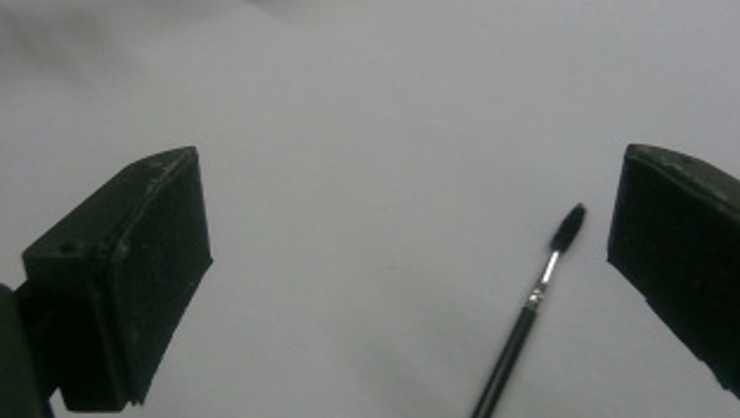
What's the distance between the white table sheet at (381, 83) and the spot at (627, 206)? Roughly 20.9 cm.
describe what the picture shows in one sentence a thin black brush with a silver metal collar lies on a plain whitish surface, with two dark gripper jaws spread apart on either side of the view.
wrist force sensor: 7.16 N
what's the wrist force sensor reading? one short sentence the wrist force sensor reads 7.16 N.
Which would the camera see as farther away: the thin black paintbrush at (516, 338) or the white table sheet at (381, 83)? The white table sheet.
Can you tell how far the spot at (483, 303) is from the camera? Roughly 19.2 cm.
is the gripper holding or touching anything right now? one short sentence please no, the gripper isn't holding anything.
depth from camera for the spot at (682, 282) Roughly 8.4 cm.
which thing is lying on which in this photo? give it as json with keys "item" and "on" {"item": "thin black brush", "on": "plain whitish surface"}
